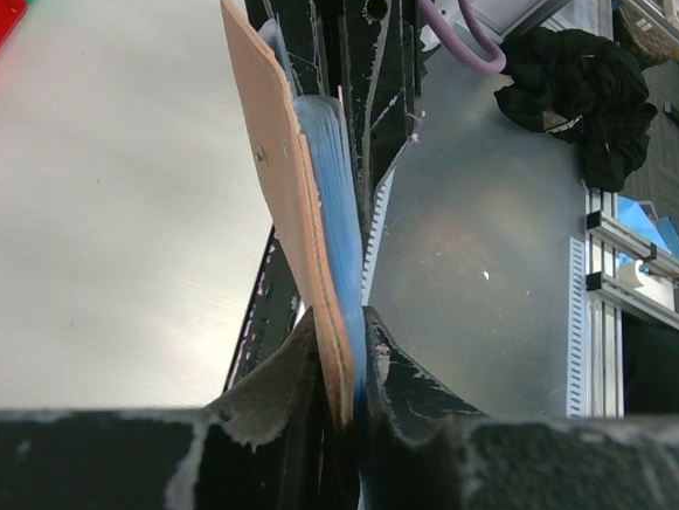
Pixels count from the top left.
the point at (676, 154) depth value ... 294.8 cm
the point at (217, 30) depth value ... 58.2 cm
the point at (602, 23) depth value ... 107.0 cm
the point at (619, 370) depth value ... 76.5 cm
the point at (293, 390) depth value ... 8.7 cm
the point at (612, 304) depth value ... 80.3 cm
